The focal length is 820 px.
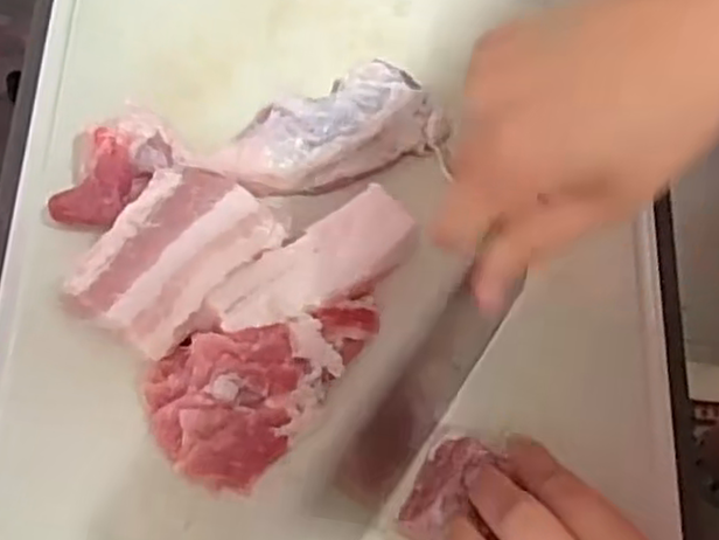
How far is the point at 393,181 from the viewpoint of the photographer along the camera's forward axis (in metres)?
0.376

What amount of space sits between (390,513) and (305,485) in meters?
0.036

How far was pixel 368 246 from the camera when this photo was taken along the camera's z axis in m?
0.333

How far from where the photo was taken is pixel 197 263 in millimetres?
319

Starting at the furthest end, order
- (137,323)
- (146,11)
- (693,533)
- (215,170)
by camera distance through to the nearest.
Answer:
(693,533), (146,11), (215,170), (137,323)

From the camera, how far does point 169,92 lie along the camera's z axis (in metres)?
0.379

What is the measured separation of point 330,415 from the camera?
1.094 ft

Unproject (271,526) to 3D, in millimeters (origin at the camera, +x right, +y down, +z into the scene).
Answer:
(-35, 101, 322)

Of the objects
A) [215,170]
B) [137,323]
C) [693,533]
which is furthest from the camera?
[693,533]

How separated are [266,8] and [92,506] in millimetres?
245

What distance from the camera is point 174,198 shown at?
1.078 ft

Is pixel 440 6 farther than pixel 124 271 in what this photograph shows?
Yes

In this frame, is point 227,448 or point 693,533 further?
point 693,533

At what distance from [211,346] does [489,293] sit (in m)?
0.109

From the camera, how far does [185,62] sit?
38.8 cm

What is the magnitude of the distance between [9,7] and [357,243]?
0.384 metres

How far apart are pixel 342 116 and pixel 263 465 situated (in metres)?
0.153

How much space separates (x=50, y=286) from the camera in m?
0.349

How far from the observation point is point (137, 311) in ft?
1.026

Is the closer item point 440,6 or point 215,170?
point 215,170

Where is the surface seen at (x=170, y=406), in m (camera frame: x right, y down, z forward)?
(-0.074, 0.053, 0.317)

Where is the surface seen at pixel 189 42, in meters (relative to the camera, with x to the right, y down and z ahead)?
(-0.082, -0.110, 0.392)

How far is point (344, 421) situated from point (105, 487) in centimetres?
10.0
